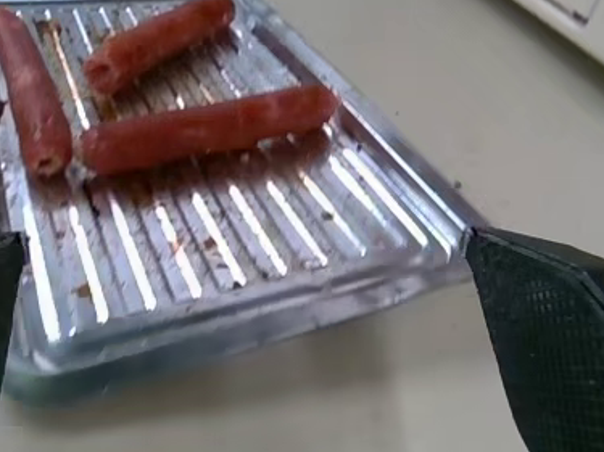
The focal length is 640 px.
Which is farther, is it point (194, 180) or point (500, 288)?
point (194, 180)

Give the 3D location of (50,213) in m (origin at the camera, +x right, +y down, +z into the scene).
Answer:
(-0.072, -0.004, 0.174)

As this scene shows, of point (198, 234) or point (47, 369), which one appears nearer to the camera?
point (47, 369)

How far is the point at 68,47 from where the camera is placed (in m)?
0.25

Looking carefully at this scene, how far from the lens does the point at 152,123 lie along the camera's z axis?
19.0 cm

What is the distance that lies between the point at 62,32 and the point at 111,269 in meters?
0.14

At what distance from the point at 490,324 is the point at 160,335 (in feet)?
0.26

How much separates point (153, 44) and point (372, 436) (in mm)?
165

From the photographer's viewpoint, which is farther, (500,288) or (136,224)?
(136,224)

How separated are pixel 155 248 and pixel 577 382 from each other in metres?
0.12

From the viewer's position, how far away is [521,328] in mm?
89

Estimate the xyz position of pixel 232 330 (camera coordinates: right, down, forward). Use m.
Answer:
(-0.017, 0.025, 0.149)

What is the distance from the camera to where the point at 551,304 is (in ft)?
0.27

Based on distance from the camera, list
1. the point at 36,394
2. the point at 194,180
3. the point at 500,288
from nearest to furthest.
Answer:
the point at 500,288 → the point at 36,394 → the point at 194,180

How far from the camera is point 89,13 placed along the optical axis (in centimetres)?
27.0

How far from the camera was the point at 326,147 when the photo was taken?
0.22m

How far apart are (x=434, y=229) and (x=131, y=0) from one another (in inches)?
7.27

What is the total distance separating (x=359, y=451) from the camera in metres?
0.14

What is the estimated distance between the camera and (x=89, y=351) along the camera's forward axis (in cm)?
13.9

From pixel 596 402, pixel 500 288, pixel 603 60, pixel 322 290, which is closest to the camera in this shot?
pixel 596 402

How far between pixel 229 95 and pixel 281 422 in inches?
5.36

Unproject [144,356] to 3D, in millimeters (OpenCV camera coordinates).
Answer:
(-36, 30, 140)

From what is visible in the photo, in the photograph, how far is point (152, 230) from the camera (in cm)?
17.7
